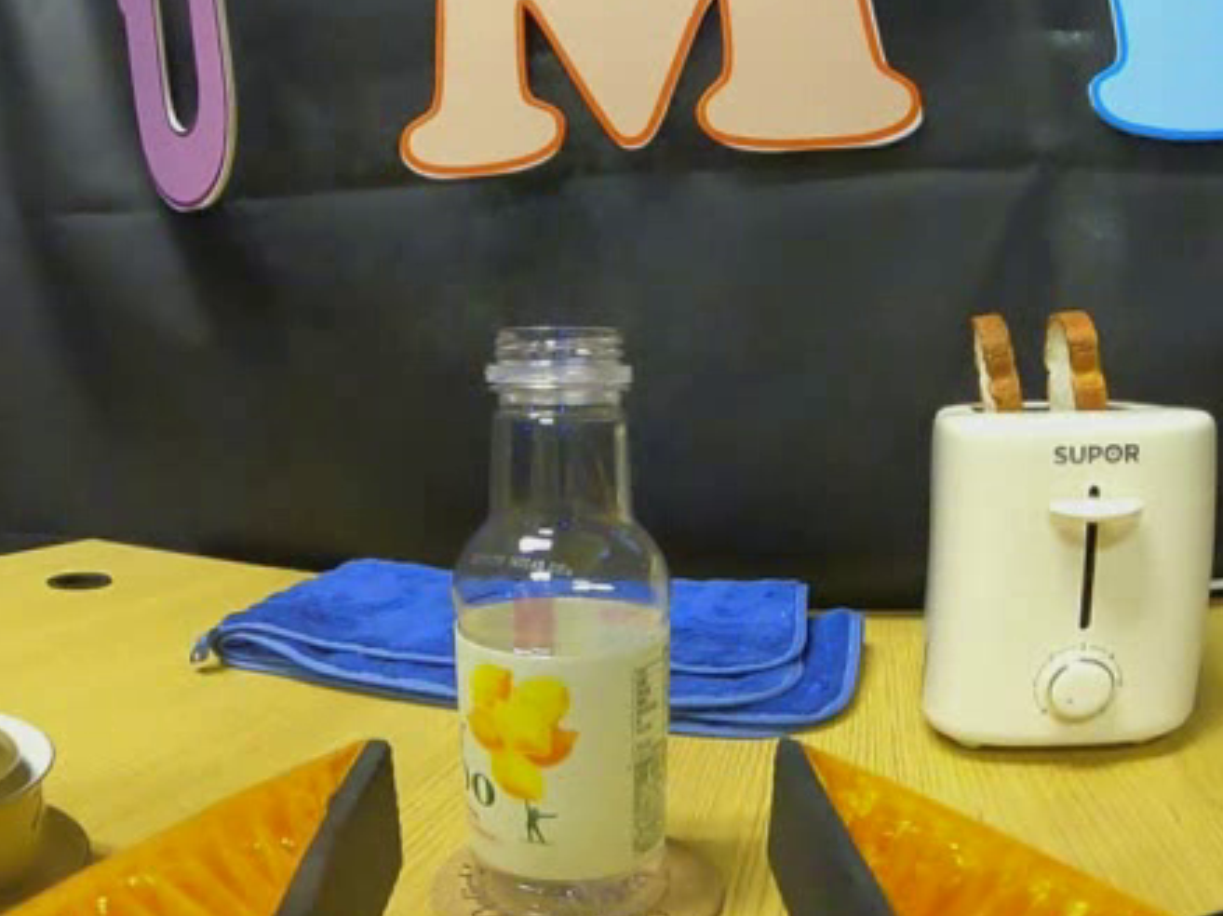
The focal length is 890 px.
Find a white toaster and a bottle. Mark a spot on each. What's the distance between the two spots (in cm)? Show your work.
White toaster: at (1068, 487), depth ≈ 32.7 cm
Bottle: at (559, 571), depth ≈ 22.3 cm
Difference across the image ≈ 19.8 cm
Depth difference = 32.7 - 22.3 = 10.4 cm
Distance = √(difference across the image² + depth difference²) = √(19.8² + 10.4²) = 22.4 cm
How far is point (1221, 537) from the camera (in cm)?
51.5
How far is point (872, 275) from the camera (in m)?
0.580
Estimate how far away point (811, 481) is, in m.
0.604
